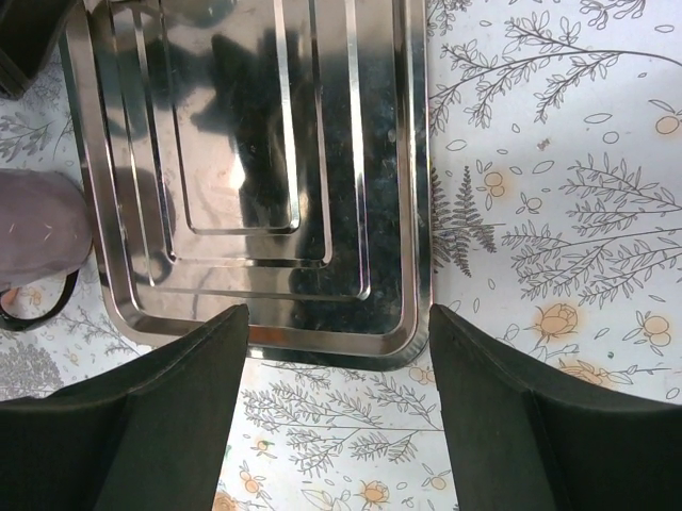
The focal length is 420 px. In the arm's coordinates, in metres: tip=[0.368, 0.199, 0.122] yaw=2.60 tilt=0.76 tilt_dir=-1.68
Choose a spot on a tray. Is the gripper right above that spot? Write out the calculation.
Tray: pixel (252, 132)
Going straight down, the gripper lands at: (405, 260)
Error right in the picture ≈ -0.101 m
Error up in the picture ≈ 0.076 m
Picture right, in the arm's axes = (cos(yaw), sin(yaw)) = (cos(2.60), sin(2.60)) = (-0.857, 0.516)
Picture up, in the arm's axes = (-sin(yaw), cos(yaw)) = (-0.516, -0.857)
Move = error right · picture right + error up · picture up = -0.101 · (-0.857, 0.516) + 0.076 · (-0.516, -0.857) = (0.047, -0.117) m
Target = tip + move = (0.368, 0.199) + (0.047, -0.117) = (0.415, 0.082) m
Length of the move = √(0.047² + (-0.117)²) = 0.126 m
Lined up (within 0.02 m)? 0.126 ≥ 0.02, so no
